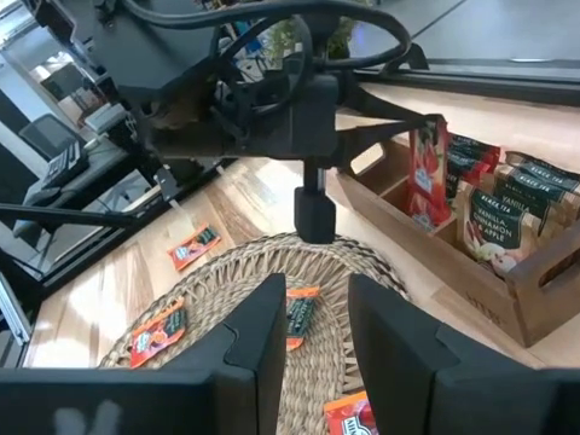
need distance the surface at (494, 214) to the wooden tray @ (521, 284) 4.9 cm
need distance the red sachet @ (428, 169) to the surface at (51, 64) 461.2 cm
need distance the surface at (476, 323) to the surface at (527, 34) 272.2 cm
